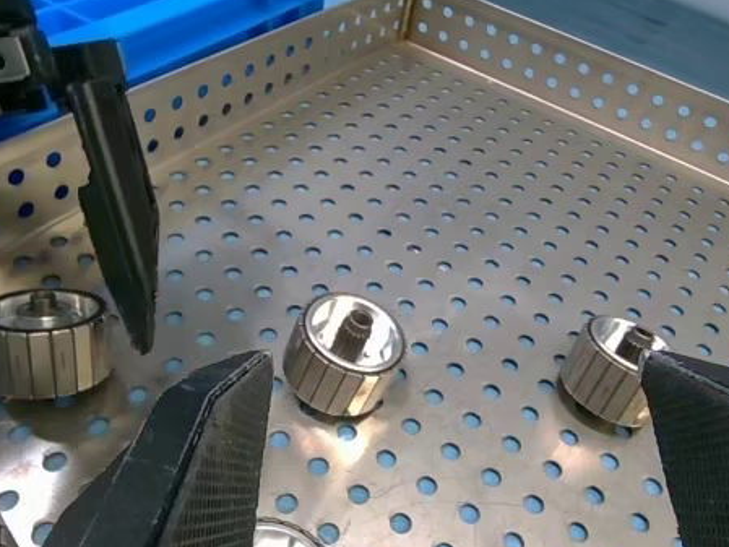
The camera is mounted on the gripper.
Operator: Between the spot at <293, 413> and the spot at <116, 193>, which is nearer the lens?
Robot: The spot at <116, 193>
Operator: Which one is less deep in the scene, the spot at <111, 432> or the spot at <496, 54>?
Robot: The spot at <111, 432>
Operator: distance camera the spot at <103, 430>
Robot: Approx. 19.1 cm
